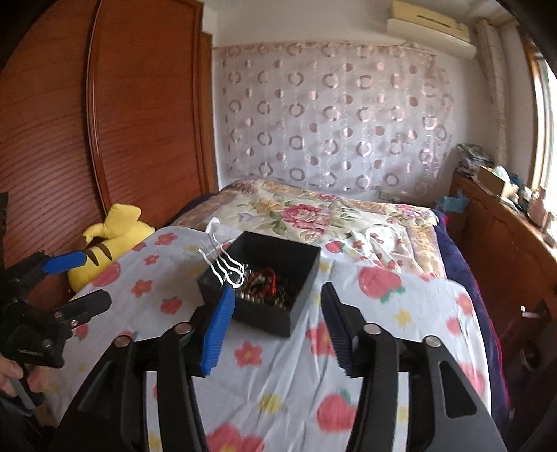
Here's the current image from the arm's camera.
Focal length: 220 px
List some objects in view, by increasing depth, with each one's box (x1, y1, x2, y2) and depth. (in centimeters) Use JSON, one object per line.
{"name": "floral bedspread", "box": [45, 227, 491, 452], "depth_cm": 18.0}
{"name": "black box", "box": [197, 232, 320, 337], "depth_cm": 32.0}
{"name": "yellow plush toy", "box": [68, 204, 155, 293], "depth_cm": 59.8}
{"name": "floral bedspread", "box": [174, 179, 445, 278], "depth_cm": 92.4}
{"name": "blue plastic bag", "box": [436, 190, 470, 213], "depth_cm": 125.7}
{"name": "circle patterned curtain", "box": [215, 42, 454, 199], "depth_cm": 165.6}

